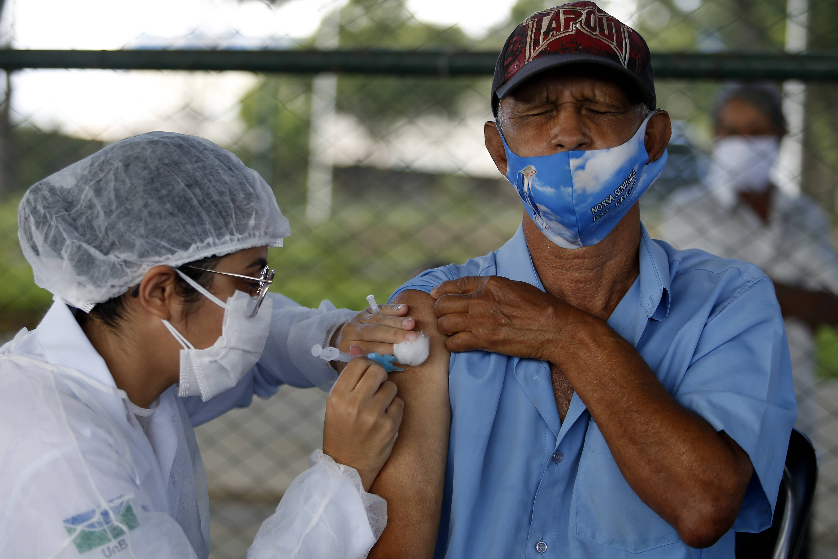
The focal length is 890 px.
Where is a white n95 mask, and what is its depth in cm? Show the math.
Pixel: (226, 347)
Edges: (186, 396), (255, 300)
Span in pixels = sqrt((255 - 186)^2 + (396 - 300)^2) = 118 px
True span: about 11.9 cm
Depth = focal length * true span / span in pixels = 890 * 11.9 / 118 = 89.8 cm
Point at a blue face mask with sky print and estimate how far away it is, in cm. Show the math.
Pixel: (582, 188)
Edges: (524, 203), (663, 167)
Span in pixels = sqrt((663 - 524)^2 + (203 - 167)^2) = 144 px
True span: about 14.1 cm
Depth = focal length * true span / span in pixels = 890 * 14.1 / 144 = 87.1 cm
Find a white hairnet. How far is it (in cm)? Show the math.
Pixel: (143, 215)
Edges: (20, 242), (269, 187)
Span in pixels = sqrt((269 - 20)^2 + (242 - 187)^2) = 255 px
True span: about 24.0 cm
Depth = focal length * true span / span in pixels = 890 * 24.0 / 255 = 83.8 cm
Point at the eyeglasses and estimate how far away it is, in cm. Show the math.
Pixel: (253, 287)
Edges: (184, 265), (267, 288)
Span in pixels = sqrt((267 - 184)^2 + (288 - 265)^2) = 86 px
True span: about 8.7 cm
Depth = focal length * true span / span in pixels = 890 * 8.7 / 86 = 90.0 cm
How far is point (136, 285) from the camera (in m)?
0.85
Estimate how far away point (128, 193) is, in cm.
82.6
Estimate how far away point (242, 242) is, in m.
0.88
